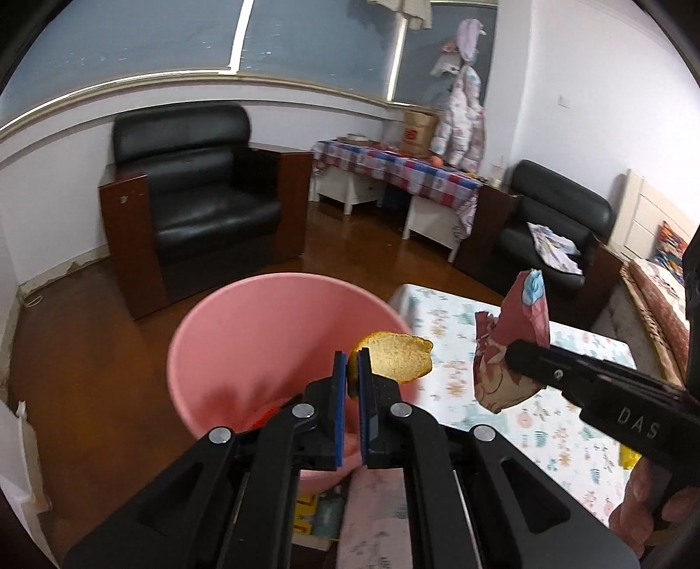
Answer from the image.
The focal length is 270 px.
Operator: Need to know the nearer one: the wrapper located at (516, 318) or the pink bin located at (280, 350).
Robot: wrapper
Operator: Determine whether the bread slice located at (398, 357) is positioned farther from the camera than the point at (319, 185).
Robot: no
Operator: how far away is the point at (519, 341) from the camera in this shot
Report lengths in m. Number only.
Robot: 0.13
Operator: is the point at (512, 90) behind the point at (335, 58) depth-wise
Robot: no
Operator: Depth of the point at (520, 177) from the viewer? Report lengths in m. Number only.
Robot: 1.49
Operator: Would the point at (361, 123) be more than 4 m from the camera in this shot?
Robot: no
